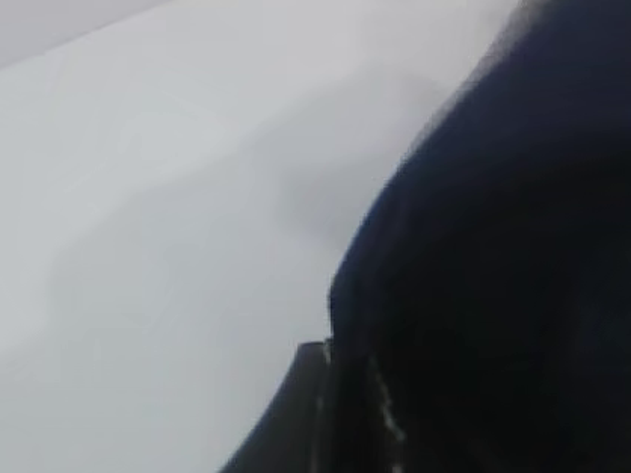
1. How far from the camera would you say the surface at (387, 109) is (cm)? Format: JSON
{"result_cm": 40.8}
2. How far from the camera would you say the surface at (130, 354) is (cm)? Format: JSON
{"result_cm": 34.4}
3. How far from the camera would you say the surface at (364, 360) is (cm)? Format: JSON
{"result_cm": 10.9}
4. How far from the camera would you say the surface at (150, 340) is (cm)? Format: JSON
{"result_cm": 34.6}
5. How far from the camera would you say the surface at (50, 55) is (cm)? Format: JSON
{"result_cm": 46.4}
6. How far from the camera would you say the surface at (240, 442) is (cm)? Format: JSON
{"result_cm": 31.5}
